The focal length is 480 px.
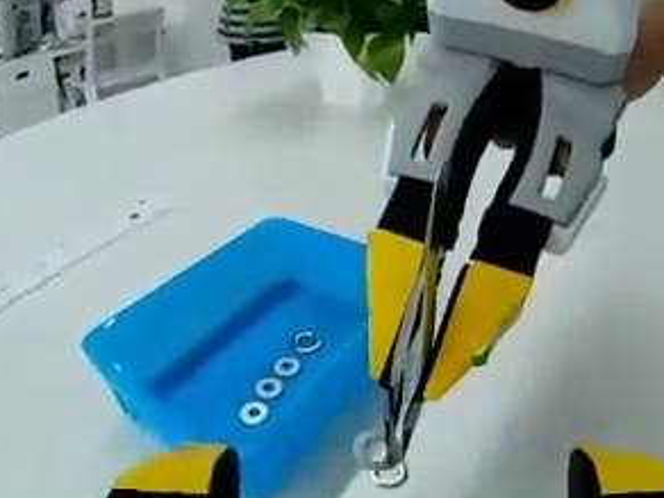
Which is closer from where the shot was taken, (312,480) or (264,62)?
(312,480)

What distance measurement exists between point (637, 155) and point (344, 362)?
60.6 cm

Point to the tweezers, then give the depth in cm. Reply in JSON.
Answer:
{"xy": [396, 399], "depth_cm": 14.4}

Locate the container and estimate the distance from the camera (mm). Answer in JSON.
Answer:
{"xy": [176, 337], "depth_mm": 284}

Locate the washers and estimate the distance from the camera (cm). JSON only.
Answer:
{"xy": [278, 374], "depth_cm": 27.6}

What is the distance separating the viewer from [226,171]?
55.4 cm

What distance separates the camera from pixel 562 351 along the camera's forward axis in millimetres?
281

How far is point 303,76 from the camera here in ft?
3.423

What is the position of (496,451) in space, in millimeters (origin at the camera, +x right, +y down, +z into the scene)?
(82, 106, 223)

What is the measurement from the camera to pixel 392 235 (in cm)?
15.5

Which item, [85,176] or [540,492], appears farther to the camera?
[85,176]

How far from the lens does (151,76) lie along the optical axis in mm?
2419

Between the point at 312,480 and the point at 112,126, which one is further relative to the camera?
the point at 112,126

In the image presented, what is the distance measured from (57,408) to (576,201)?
11.79 inches

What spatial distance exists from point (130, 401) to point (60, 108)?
2603mm

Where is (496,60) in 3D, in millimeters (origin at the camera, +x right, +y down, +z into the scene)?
(62, -73, 167)

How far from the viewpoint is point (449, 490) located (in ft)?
0.679

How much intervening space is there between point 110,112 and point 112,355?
769mm

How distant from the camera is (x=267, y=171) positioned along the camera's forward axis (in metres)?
0.552

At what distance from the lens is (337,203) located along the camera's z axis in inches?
18.65
